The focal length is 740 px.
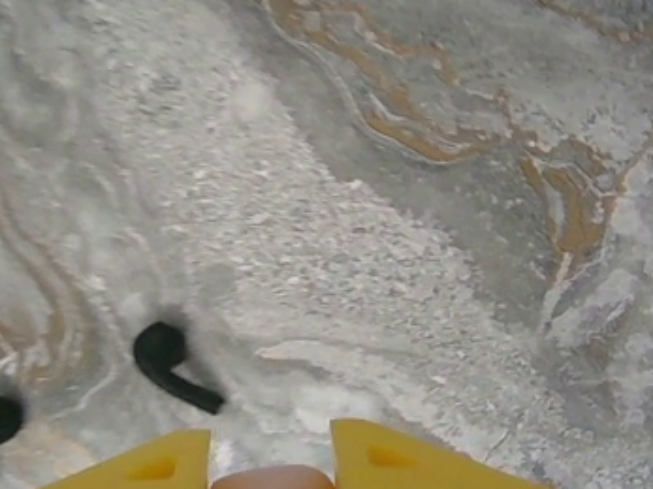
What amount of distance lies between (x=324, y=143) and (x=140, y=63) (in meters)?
0.063

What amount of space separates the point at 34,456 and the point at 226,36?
147 mm

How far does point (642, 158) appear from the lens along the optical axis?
7.56 inches

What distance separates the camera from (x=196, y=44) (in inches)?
8.44

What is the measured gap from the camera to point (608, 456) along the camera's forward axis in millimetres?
199

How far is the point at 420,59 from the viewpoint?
0.661ft

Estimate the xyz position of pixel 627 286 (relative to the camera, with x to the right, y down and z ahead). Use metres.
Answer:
(0.076, 0.010, 0.195)

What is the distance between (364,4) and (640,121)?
0.079 m

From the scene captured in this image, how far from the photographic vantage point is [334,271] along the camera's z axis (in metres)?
0.211

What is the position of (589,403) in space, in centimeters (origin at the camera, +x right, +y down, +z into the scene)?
(6.7, 4.1, 19.9)

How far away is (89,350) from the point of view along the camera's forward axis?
0.752 feet

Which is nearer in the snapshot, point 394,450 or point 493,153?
point 394,450

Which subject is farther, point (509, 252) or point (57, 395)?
point (57, 395)

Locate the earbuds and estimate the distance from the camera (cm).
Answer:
[160,350], 21.5 cm

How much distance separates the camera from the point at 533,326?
0.659 ft

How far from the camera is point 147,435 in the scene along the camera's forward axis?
0.746 feet

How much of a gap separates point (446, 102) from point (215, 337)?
9.5 cm

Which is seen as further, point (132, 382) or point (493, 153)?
point (132, 382)
